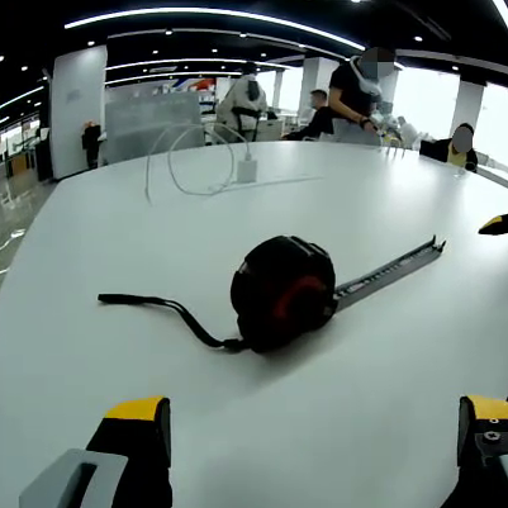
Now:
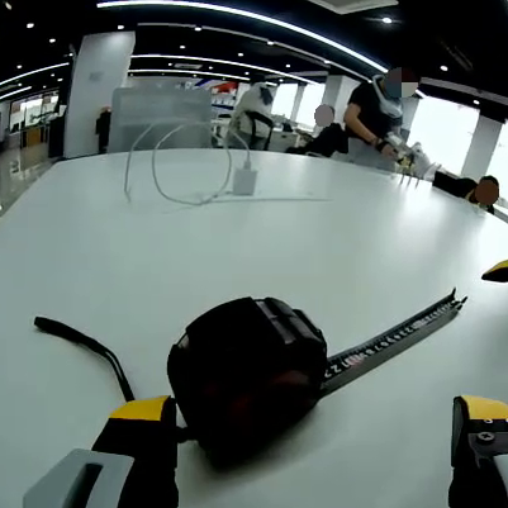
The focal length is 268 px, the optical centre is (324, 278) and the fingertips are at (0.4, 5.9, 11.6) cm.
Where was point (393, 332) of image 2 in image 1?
[384, 268]
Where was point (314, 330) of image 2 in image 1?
[324, 252]
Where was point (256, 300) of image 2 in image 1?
[286, 237]
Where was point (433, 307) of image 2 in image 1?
[417, 249]
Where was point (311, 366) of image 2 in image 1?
[325, 277]
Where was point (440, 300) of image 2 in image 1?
[423, 244]
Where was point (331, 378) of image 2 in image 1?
[340, 299]
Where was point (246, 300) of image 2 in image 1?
[280, 237]
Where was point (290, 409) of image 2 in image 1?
[314, 313]
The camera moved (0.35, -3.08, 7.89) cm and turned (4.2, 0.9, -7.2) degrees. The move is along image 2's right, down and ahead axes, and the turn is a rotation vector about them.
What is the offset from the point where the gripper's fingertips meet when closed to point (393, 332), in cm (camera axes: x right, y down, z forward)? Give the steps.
Same point in image 1: (384, 268)
Lens distortion: small
With the camera's turn undone = (384, 268) rotated by (-4.2, -0.9, 7.2) degrees = (379, 295)
Shift in y = 295 − 332 = -37 px
Pixels from centre = 295 − 278 = 17 px
Depth = (focal length × move down − pixels from centre × move ahead) / shift = (268 × (-3.08) − 17 × 7.89) / (-37) = (-825.44 − 134.13) / (-37) = -959.57 / (-37) = 25.9 cm
Right of the camera ≈ 6.9 cm
Down from the camera ≈ 5.4 cm
From the fingertips = (right, down, depth) − fingertips = (6.9, 5.4, 25.9) − (0.4, 5.9, 11.6) = (6.5, -0.5, 14.3) cm
Is that point where the fingertips would close? no
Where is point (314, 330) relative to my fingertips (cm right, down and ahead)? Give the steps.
Same point in image 1: (324, 252)
Lens distortion: small
With the camera's turn undone = (324, 252) rotated by (-4.2, -0.9, 7.2) degrees = (322, 272)
Shift in y = 272 − 330 = -58 px
Pixels from centre = 272 − 278 = -6 px
Depth = (focal length × move down − pixels from centre × move ahead) / shift = (268 × (-3.08) − (-6) × 7.89) / (-58) = (-825.44 − (-47.34)) / (-58) = -778.1 / (-58) = 13.4 cm
Right of the camera = (x − centre x) × depth / focal length = (314 − 324) × 13.4 / 268 = -0.5 cm
Down from the camera = (y − centre y) × depth / focal length = (330 − 278) × 13.4 / 268 = 2.6 cm
From the fingertips = (right, down, depth) − fingertips = (-0.5, 2.6, 13.4) − (0.4, 5.9, 11.6) = (-0.9, -3.3, 1.8) cm
Is that point where the fingertips would close? no
